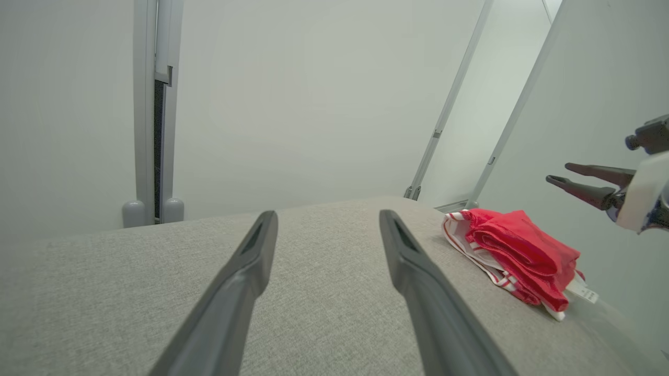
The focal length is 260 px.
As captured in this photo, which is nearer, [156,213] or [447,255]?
[447,255]

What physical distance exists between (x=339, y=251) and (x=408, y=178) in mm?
899

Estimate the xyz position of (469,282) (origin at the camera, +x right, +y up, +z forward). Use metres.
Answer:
(0.168, -0.103, 0.318)

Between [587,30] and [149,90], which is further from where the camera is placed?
[587,30]

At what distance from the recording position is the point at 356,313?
21.3 centimetres

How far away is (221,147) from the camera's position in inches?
21.80

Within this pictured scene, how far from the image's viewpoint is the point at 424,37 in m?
0.792

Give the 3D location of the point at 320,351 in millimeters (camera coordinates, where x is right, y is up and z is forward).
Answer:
(-10, -102, 171)

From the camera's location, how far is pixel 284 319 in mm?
189

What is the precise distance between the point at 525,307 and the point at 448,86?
929 millimetres

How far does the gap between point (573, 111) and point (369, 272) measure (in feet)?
3.196

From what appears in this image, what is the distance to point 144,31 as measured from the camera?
0.390 m

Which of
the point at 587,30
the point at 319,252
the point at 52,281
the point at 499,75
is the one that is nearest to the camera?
the point at 52,281

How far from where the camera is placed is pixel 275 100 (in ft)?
1.916

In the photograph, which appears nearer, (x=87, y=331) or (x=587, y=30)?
(x=87, y=331)

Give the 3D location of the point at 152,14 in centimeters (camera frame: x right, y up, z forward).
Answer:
(-29.2, 29.8, 38.8)

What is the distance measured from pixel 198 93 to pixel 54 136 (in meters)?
0.232

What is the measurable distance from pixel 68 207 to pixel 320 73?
57.7 cm

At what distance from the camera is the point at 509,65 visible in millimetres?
1120

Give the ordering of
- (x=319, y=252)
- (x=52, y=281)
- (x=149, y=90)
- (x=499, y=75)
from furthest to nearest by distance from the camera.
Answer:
1. (x=499, y=75)
2. (x=149, y=90)
3. (x=319, y=252)
4. (x=52, y=281)

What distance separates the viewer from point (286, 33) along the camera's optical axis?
20.97 inches

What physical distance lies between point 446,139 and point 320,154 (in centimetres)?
68.2

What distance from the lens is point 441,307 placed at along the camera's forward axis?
0.212 feet
